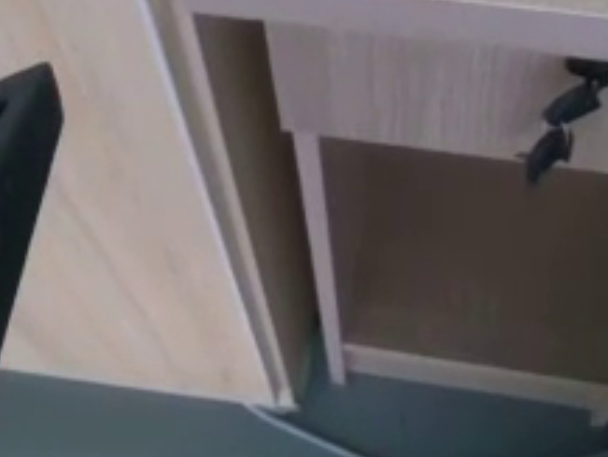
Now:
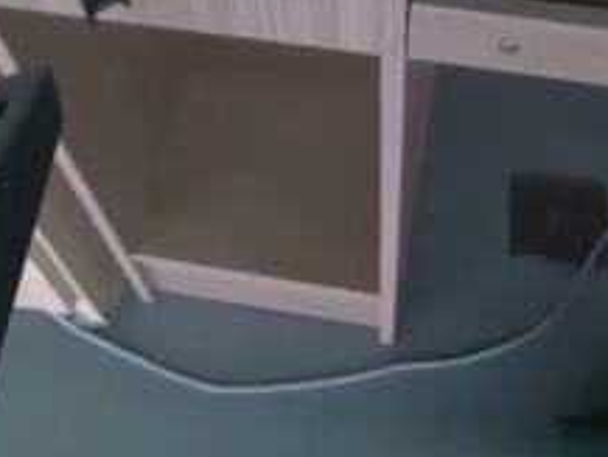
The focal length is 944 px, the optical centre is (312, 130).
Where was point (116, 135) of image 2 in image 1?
[349, 228]
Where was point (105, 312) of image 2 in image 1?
[296, 397]
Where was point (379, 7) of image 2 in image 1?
out of view
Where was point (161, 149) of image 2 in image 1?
[365, 229]
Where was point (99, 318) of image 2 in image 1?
[291, 403]
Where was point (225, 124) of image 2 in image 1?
[424, 198]
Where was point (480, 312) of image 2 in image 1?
out of view
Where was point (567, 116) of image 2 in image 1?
out of view
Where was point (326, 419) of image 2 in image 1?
out of view
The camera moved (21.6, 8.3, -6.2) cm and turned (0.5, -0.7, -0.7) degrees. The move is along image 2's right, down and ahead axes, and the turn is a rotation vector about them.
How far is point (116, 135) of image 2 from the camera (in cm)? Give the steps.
Match in image 1: (349, 228)
Lens distortion: small
With the camera's turn undone = (349, 228) rotated by (-0.5, 0.7, 0.7) degrees = (359, 237)
Parallax in x = 359 − 116 = 243 px
Pixels from centre = 359 − 312 = 47 px
Depth = (focal length × move right − pixels from centre × move ahead) ÷ parallax = (944 × 21.6 − 47 × (-6.2)) ÷ 243 = (20390.4 − (-291.4)) ÷ 243 = 20681.8 ÷ 243 = 85.1 cm
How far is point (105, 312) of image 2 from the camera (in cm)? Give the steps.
Match in image 1: (296, 397)
Lens distortion: small
With the camera's turn undone = (296, 397) rotated by (-0.5, 0.7, 0.7) degrees = (304, 406)
Parallax in x = 304 − 105 = 199 px
Pixels from centre = 304 − 312 = -8 px
Depth = (focal length × move right − pixels from centre × move ahead) ÷ parallax = (944 × 21.6 − (-8) × (-6.2)) ÷ 199 = (20390.4 − 49.6) ÷ 199 = 20340.8 ÷ 199 = 102.2 cm
